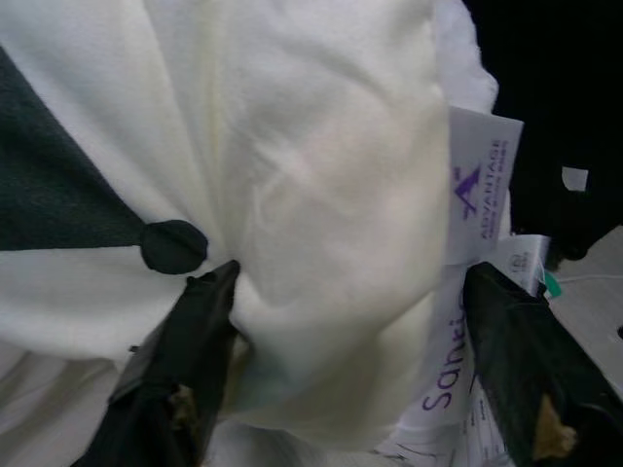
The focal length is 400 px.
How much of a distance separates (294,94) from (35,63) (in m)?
0.066

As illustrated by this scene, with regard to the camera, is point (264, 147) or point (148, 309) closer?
point (264, 147)

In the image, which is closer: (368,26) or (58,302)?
(368,26)

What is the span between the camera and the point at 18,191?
0.333 ft

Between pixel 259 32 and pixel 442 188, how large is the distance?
0.150 feet

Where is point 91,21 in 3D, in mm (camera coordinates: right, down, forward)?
(-49, -46, 88)

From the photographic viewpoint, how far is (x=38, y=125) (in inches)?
3.80

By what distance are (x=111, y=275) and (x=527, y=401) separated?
106mm

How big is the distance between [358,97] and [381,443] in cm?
8.9

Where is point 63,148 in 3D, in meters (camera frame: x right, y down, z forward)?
(-0.061, -0.020, 0.098)

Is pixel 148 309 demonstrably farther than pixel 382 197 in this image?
Yes

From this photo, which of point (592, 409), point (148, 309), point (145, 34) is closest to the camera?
point (592, 409)

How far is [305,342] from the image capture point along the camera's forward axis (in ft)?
0.255

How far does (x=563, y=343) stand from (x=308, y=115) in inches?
2.46

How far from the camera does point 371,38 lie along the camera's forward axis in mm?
71

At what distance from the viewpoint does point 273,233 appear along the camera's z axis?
0.262 ft

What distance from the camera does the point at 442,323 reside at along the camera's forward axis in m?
0.100

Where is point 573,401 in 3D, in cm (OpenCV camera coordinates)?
(4.2, 2.8, 6.3)

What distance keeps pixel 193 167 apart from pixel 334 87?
0.138 feet

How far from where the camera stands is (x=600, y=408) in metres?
0.061

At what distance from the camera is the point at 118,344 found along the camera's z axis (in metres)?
0.113

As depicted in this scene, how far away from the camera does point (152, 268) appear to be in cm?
10.8

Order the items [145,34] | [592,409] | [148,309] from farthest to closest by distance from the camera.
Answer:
[148,309], [145,34], [592,409]
